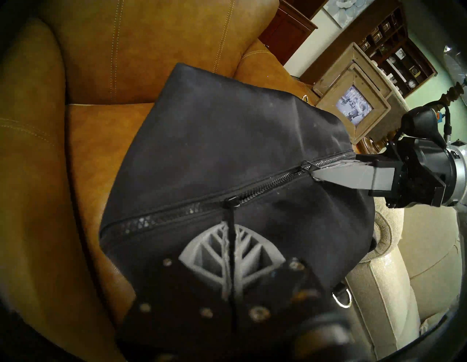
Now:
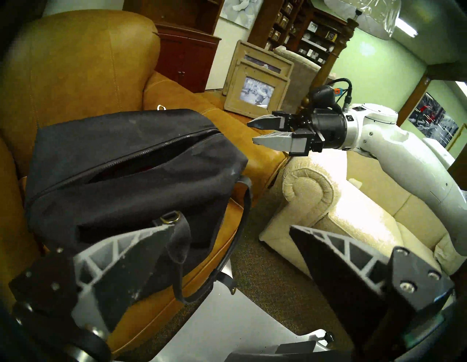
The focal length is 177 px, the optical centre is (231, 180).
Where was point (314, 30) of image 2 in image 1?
[401, 57]
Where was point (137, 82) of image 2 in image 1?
[243, 43]
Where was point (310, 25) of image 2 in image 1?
[399, 51]
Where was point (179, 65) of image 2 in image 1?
[267, 38]
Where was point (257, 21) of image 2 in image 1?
[352, 25]
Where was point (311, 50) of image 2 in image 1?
[391, 75]
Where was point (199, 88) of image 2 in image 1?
hidden
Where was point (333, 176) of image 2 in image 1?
[397, 230]
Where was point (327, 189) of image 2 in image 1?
[386, 241]
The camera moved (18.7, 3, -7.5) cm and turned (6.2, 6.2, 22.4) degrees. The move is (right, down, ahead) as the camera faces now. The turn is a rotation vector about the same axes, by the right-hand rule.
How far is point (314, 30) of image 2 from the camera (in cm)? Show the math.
Match in image 1: (401, 57)
Lens distortion: too large to triangulate
Depth: about 329.3 cm
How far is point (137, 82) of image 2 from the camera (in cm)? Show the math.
Match in image 1: (243, 43)
Lens distortion: too large to triangulate
Depth: about 64.0 cm
